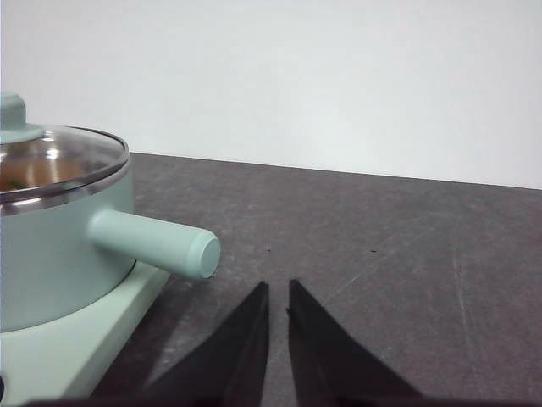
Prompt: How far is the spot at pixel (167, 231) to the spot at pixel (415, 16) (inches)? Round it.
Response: 23 in

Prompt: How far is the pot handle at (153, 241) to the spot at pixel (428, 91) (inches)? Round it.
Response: 23 in

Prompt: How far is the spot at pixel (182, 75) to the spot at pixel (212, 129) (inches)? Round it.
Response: 4 in

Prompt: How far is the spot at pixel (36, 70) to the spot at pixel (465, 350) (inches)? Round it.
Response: 33 in

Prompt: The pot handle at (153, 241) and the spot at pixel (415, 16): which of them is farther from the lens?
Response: The spot at pixel (415, 16)

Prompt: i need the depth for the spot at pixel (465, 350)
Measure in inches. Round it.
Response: 13 in

